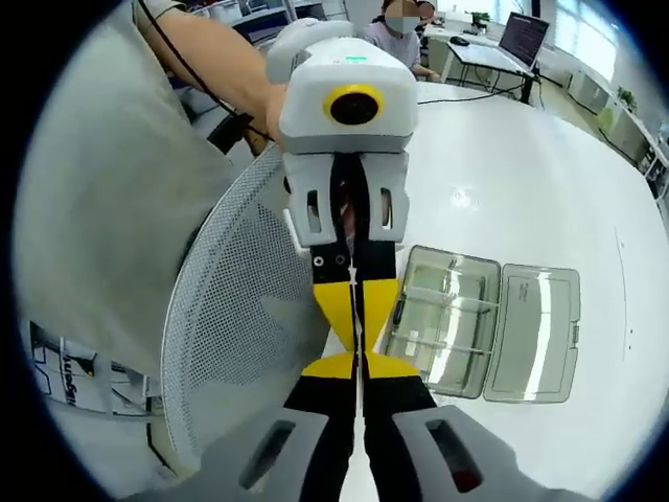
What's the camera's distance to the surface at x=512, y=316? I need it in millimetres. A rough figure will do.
204
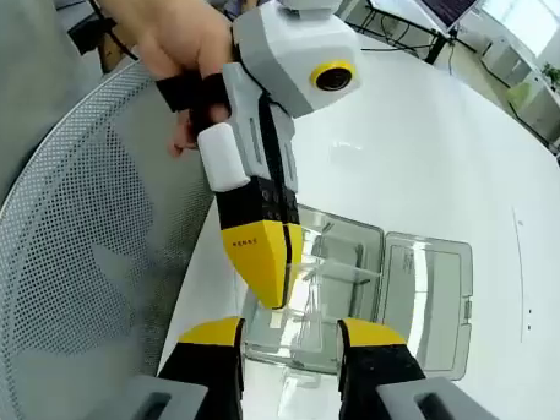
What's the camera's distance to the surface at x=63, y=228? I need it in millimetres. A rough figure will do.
164
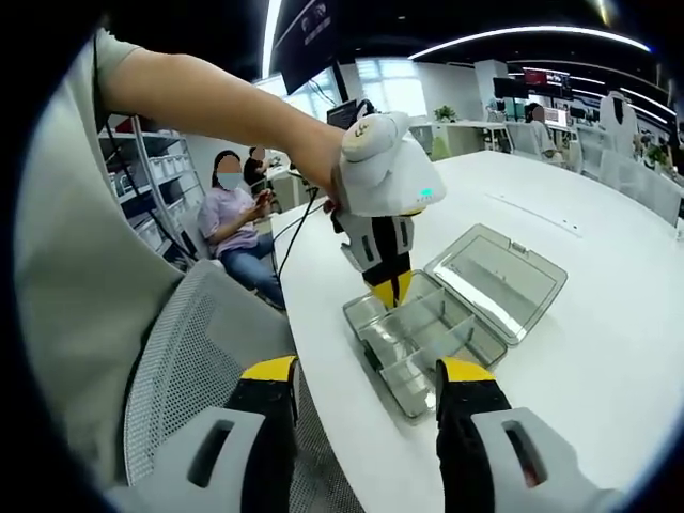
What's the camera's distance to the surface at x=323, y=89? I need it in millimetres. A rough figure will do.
3336
